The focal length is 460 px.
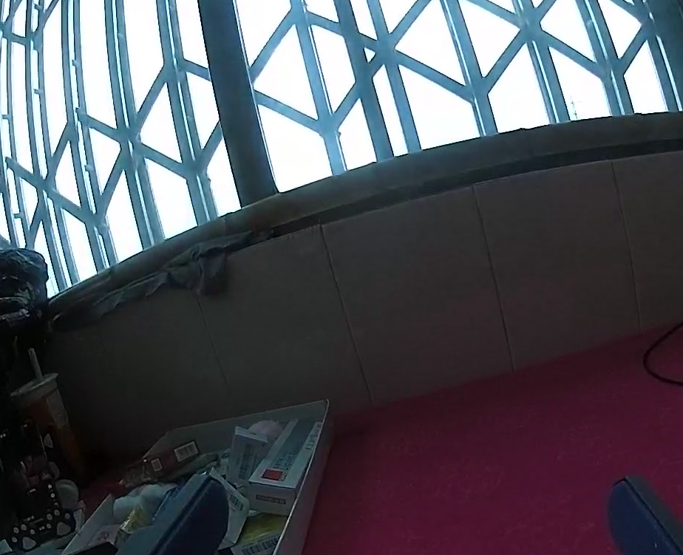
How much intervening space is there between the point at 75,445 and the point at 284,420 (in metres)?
0.361

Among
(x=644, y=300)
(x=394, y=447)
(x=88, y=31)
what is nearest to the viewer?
(x=394, y=447)

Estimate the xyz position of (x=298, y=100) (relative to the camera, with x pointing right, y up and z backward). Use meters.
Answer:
(-0.085, 0.320, -0.782)

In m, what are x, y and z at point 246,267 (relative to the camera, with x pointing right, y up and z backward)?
(-0.128, 0.015, -0.609)

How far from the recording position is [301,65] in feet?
2.532

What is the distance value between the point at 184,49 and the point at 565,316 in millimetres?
855

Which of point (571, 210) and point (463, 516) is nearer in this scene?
point (463, 516)

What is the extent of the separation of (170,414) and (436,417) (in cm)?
41.2

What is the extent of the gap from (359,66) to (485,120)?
0.240m

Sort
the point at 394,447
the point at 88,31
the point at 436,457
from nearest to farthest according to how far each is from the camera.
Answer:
1. the point at 436,457
2. the point at 394,447
3. the point at 88,31

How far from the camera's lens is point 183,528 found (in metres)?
0.084

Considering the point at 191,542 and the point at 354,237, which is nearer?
the point at 191,542

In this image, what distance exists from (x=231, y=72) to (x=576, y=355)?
0.698 metres

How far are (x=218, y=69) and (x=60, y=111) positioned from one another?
462 millimetres

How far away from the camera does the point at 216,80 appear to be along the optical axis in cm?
72.6

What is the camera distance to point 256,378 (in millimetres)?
627

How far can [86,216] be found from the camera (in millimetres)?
886

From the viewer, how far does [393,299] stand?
58.6cm

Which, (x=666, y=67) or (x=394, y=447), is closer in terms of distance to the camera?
(x=394, y=447)

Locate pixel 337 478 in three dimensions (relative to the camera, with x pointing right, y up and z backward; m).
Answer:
(-0.009, -0.207, -0.442)

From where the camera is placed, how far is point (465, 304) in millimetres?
574

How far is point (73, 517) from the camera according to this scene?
0.428m

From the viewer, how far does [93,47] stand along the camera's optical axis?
841 millimetres
